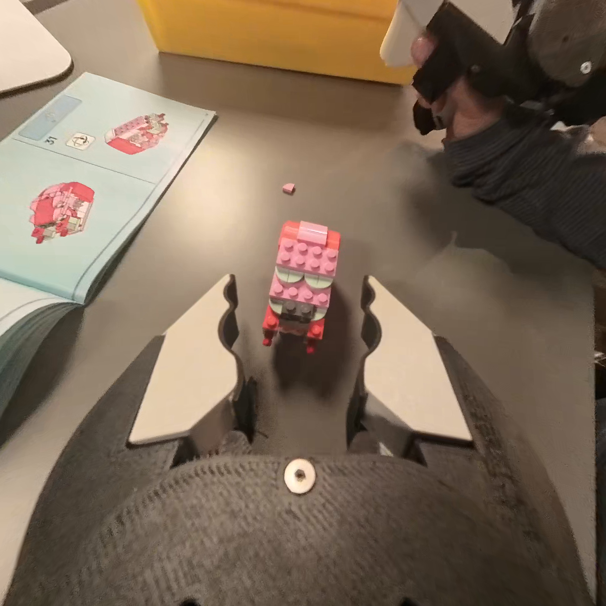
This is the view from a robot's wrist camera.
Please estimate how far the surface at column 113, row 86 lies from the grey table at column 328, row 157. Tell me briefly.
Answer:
0.203 m
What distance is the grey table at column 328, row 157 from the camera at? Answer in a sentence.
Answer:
Its depth is about 0.230 m.
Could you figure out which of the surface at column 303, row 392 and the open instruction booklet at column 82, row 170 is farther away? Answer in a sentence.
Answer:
The open instruction booklet at column 82, row 170 sits farther back.
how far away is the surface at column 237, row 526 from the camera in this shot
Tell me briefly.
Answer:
Around 0.044 m.
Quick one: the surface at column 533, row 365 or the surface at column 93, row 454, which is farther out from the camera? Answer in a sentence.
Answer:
The more distant is the surface at column 533, row 365.
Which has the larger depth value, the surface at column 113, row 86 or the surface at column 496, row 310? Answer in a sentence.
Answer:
The more distant is the surface at column 113, row 86.
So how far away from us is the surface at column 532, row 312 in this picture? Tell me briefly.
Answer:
Approximately 0.194 m.
